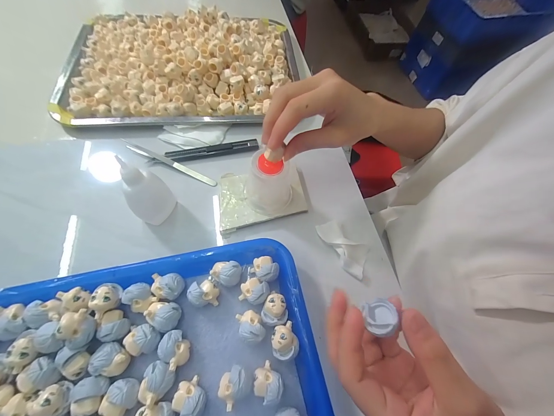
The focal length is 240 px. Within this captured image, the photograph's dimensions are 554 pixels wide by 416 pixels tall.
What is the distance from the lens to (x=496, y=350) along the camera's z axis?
168 millimetres

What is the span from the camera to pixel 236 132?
1.125ft

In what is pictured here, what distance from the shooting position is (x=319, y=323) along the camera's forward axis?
24.0cm

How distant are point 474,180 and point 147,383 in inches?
12.44

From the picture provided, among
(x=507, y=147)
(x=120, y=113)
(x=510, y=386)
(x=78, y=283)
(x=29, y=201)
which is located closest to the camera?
(x=510, y=386)

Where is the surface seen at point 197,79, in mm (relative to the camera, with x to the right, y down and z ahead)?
(-116, -187, 343)

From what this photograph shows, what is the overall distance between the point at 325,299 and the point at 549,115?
0.785 ft

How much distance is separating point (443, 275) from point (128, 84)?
45.9 centimetres

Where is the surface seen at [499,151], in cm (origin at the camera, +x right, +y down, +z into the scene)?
(18.6, -4.7, 19.8)

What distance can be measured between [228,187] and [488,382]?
0.292 m

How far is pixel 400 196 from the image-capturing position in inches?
13.16

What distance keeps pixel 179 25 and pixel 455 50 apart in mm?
1641

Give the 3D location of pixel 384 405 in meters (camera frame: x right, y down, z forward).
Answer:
(0.062, 0.115, 0.137)

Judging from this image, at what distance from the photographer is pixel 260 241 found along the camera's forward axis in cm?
24.6

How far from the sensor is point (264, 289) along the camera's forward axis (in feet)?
0.720

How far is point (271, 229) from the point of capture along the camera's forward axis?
0.918ft

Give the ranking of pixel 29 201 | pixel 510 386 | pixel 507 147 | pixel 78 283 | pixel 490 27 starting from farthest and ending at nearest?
pixel 490 27
pixel 29 201
pixel 78 283
pixel 507 147
pixel 510 386

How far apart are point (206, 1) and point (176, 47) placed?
0.283m

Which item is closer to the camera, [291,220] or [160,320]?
[160,320]

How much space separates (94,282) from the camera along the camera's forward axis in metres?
0.215

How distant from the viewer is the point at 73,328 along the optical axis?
0.605 ft

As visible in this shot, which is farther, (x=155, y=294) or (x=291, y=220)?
(x=291, y=220)

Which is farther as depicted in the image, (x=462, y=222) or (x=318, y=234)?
(x=318, y=234)
